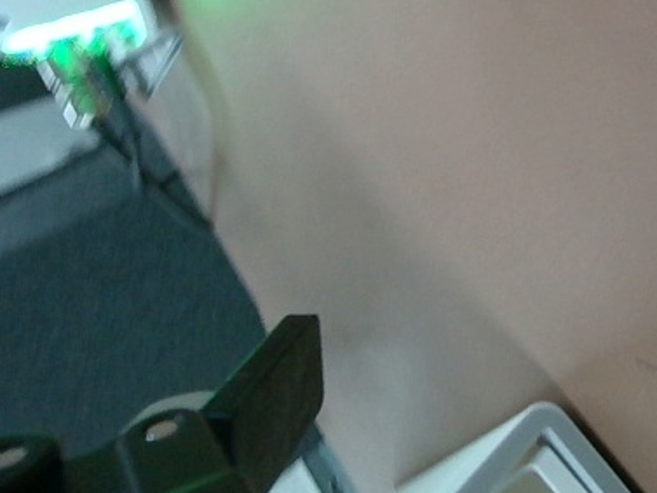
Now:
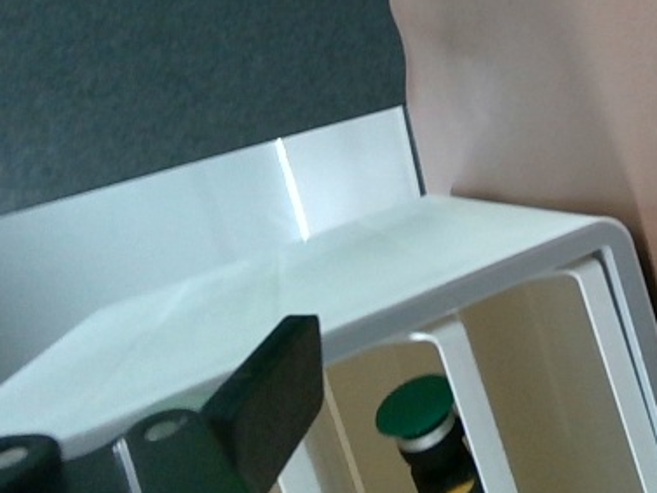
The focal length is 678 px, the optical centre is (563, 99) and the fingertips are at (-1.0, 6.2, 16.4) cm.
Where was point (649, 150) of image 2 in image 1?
[543, 329]
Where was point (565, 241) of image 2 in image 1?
[509, 442]
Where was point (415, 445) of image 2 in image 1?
out of view
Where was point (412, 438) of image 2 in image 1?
out of view
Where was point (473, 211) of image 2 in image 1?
[422, 480]
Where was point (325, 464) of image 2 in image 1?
out of view
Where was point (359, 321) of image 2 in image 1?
out of view
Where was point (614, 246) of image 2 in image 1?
[552, 424]
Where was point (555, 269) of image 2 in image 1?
[511, 472]
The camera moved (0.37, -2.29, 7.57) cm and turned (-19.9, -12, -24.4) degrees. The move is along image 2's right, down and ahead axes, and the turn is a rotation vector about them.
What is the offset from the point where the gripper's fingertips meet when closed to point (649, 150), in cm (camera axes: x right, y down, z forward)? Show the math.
Match in image 1: (543, 329)
Lens distortion: small
Without the rotation = (543, 329) rotated by (19.9, 12, 24.4) degrees = (640, 94)
Parallax in y = 94 - 150 = -56 px
Pixels from centre = 94 - 99 = -5 px
Depth = (focal length * move down - pixels from centre * move ahead) / parallax = (678 * (-2.29) - (-5) * 7.57) / (-56) = (-1552.62 - (-37.85)) / (-56) = -1514.77 / (-56) = 27.0 cm
Right of the camera = (x - centre x) * depth / focal length = (649 - 563) * 27.0 / 678 = 3.4 cm
Down from the camera = (y - centre y) * depth / focal length = (150 - 99) * 27.0 / 678 = 2.0 cm
Offset = (right, down, depth) - fingertips = (3.4, 2.0, 27.0) - (-1.0, 6.2, 16.4) = (4.4, -4.2, 10.6) cm
Is that point where the fingertips would close? no
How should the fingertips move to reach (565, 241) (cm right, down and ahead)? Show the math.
Match in image 1: (509, 442)
Lens distortion: small
Without the rotation = (509, 442) rotated by (19.9, 12, 24.4) degrees = (571, 167)
Parallax in y = 167 - 241 = -74 px
Pixels from centre = 167 - 99 = 68 px
Depth = (focal length * move down - pixels from centre * move ahead) / parallax = (678 * (-2.29) - 68 * 7.57) / (-74) = (-1552.62 - 514.76) / (-74) = -2067.38 / (-74) = 27.9 cm
Right of the camera = (x - centre x) * depth / focal length = (565 - 563) * 27.9 / 678 = 0.1 cm
Down from the camera = (y - centre y) * depth / focal length = (241 - 99) * 27.9 / 678 = 5.8 cm
Offset = (right, down, depth) - fingertips = (0.1, 5.8, 27.9) - (-1.0, 6.2, 16.4) = (1.1, -0.4, 11.5) cm
Is that point where the fingertips would close? no
